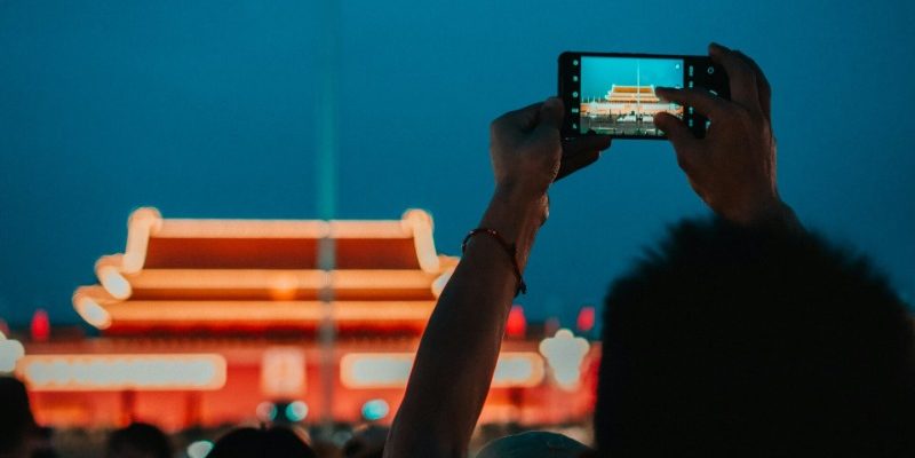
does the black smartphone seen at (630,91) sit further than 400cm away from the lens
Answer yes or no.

No.

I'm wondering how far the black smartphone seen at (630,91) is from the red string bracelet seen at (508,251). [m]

About 0.214m.

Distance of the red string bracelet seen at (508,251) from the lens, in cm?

About 150.9cm.

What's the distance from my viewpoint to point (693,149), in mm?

About 1545mm.

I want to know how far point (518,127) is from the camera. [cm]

About 154.5cm.

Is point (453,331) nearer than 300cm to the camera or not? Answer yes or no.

Yes.

